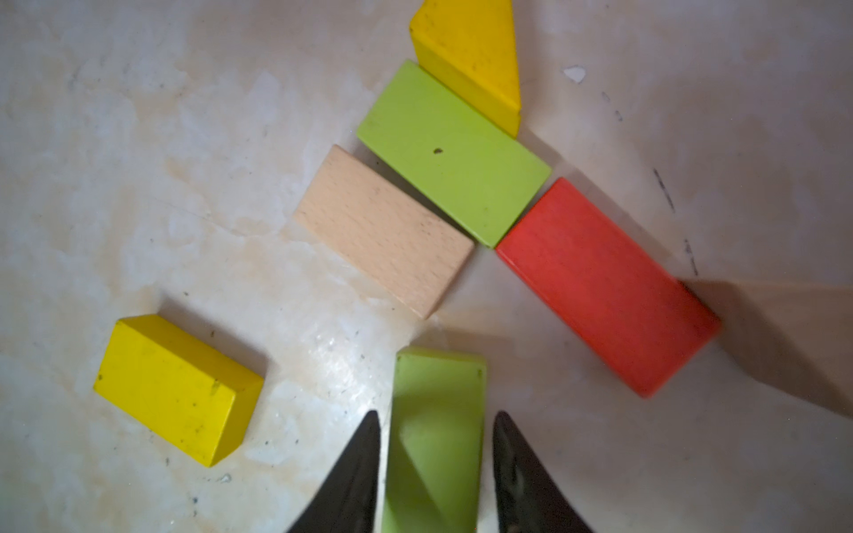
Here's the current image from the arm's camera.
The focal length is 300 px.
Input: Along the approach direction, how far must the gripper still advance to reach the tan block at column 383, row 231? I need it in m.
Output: 0.033
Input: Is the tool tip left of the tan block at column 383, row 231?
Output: no
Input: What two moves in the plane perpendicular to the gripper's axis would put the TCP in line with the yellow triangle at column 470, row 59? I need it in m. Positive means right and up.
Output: [0.011, 0.098]
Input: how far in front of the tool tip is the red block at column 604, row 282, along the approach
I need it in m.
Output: 0.015
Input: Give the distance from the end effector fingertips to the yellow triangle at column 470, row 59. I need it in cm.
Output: 10.4
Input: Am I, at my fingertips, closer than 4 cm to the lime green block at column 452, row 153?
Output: no
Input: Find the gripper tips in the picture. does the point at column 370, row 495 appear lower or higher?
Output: lower
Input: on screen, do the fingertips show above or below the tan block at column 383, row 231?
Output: below
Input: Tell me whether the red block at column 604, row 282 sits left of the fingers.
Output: no
